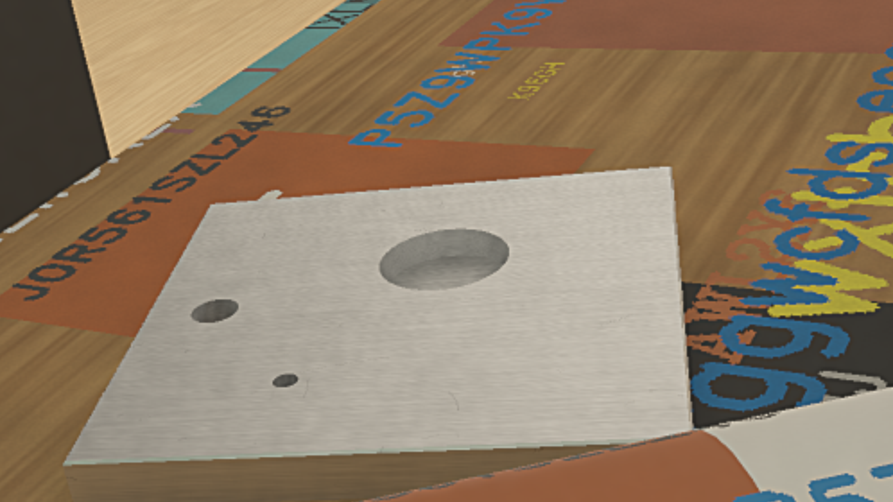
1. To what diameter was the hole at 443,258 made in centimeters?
About 2.6cm.
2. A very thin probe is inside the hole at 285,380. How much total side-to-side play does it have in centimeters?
About 0.5cm.
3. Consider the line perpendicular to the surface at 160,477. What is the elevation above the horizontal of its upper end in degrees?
About 0°.
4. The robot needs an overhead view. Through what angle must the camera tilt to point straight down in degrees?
About 64°.
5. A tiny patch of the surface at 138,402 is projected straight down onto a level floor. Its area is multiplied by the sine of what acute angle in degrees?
About 90°.
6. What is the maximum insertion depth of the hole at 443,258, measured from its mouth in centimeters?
About 0.6cm.
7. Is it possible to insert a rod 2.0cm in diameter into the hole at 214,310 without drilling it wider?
No.
